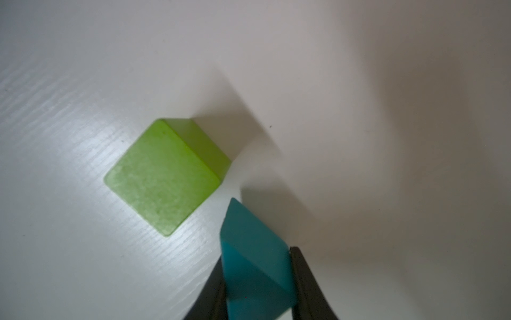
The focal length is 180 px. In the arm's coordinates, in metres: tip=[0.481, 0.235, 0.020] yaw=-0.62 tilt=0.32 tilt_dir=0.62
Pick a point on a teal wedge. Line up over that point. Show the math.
Teal wedge: at (254, 249)
Going straight down, the gripper lands at: (258, 260)
Error right in the image ≈ -0.004 m
Error up in the image ≈ 0.019 m
Image right, in the arm's axes = (cos(yaw), sin(yaw)) = (cos(-0.62), sin(-0.62)) = (0.814, -0.581)
Image up, in the arm's axes = (-sin(yaw), cos(yaw)) = (0.581, 0.814)
Move = error right · image right + error up · image up = -0.004 · (0.814, -0.581) + 0.019 · (0.581, 0.814) = (0.008, 0.018) m
Target = tip + move = (0.481, 0.235) + (0.008, 0.018) = (0.489, 0.253) m
Distance to move = √(0.008² + 0.018²) = 0.01970 m
Lined up before the move (within 0.02 m)? 0.01970 < 0.02, so yes
